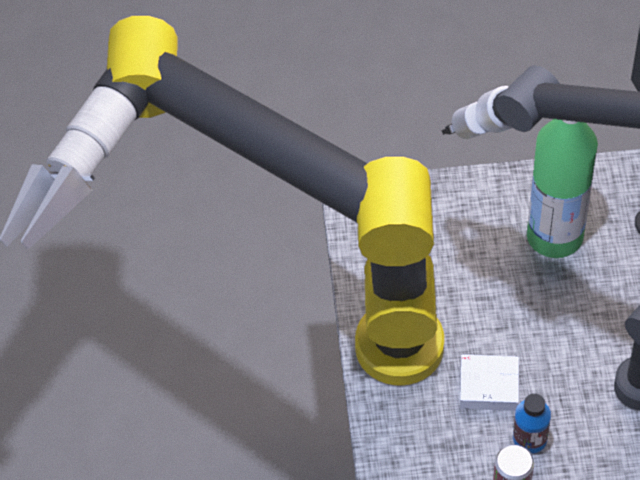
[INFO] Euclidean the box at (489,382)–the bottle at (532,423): 0.4 ft
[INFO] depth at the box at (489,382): 9.2 ft
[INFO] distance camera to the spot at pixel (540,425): 8.8 ft
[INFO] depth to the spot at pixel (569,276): 9.6 ft
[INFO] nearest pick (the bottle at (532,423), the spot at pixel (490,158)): The bottle at (532,423)
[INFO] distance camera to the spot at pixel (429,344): 9.3 ft
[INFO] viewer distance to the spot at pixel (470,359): 9.2 ft
